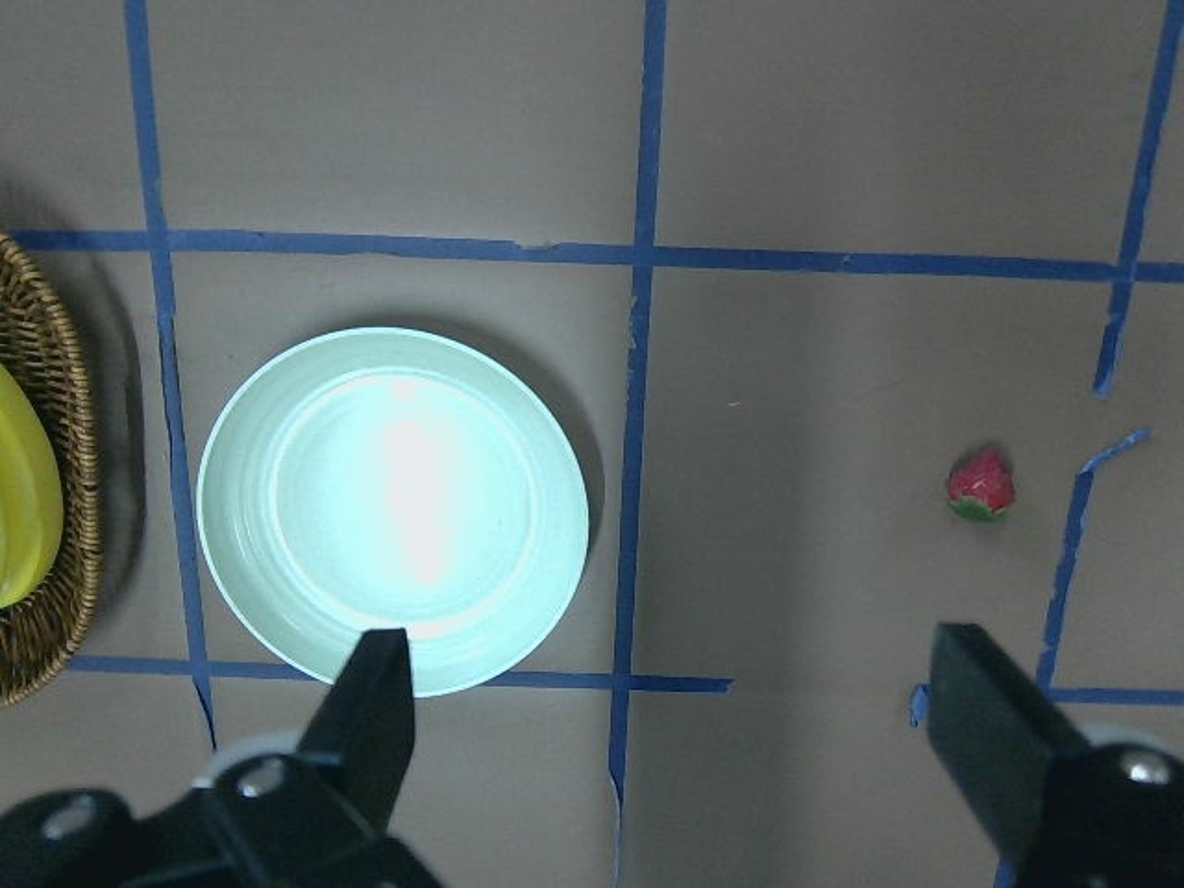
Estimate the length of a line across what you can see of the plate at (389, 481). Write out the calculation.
Real size ≈ 19.7 cm
Edge pixels: (198, 476), (587, 542)
Size in the image = sqrt((587 - 198)^2 + (542 - 476)^2) = 395 px
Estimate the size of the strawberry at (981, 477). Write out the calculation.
Real size ≈ 3.6 cm
Edge pixels: (981, 450), (981, 520)
Size in the image = 520 - 450 = 70 px
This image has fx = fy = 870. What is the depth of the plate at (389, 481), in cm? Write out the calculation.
Depth = focal length * real size / size in the image = 870 * 19.7 / 395 = 43.4 cm
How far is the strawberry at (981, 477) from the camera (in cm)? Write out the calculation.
Depth = focal length * real size / size in the image = 870 * 3.6 / 70 = 44.7 cm
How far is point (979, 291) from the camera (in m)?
0.429
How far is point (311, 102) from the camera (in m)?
0.406
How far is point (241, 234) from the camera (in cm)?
42.3
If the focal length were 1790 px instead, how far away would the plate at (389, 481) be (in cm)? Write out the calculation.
Depth = focal length * real size / size in the image = 1790 * 19.7 / 395 = 89.3 cm
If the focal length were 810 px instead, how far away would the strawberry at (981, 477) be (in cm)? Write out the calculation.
Depth = focal length * real size / size in the image = 810 * 3.6 / 70 = 41.7 cm
